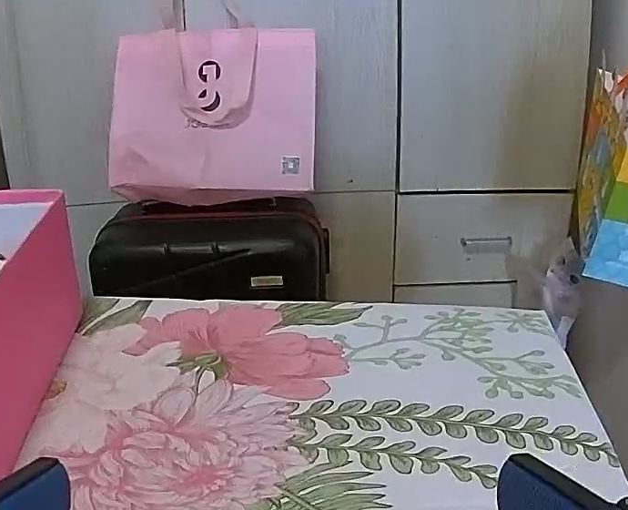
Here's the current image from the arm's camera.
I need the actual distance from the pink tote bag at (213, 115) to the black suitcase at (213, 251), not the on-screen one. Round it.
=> roughly 8in
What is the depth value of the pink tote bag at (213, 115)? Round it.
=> Approximately 39in.
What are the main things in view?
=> Pink bag, black suitcase, floral-topped table, pink box-like object, cabinets, colourful object
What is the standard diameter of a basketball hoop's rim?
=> A standard basketball rim is 18 inches (about 46 cm) across on the inside.
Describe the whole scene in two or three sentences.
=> A table with a floral-patterned top fills the foreground, with a pink box-like object at the left edge and dark gripper tips in the bottom corners. Behind it, a pink bag rests on a black suitcase in front of pale wood-look cabinets. At the right are a brightly coloured object and something wrapped in clear plastic.
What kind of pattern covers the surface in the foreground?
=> Flowers and leafy stems on white
